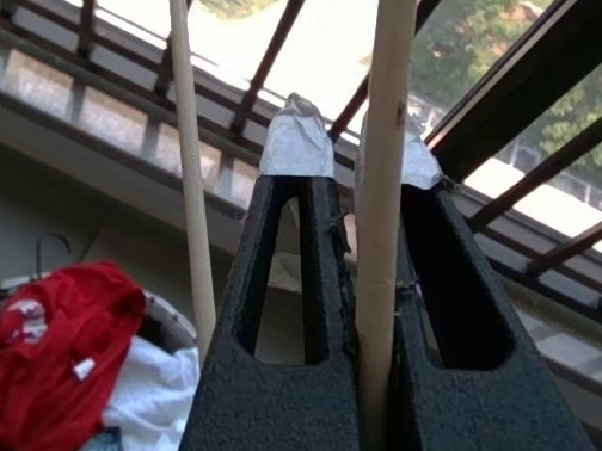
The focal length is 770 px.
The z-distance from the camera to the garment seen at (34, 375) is 85.4 centimeters.
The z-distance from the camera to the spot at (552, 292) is 118.0 centimeters.
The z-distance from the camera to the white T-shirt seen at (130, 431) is 93.8 centimeters.
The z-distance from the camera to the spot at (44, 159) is 126.4 centimeters.
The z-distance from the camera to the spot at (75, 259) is 132.4 centimeters.
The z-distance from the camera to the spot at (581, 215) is 111.1 centimeters.
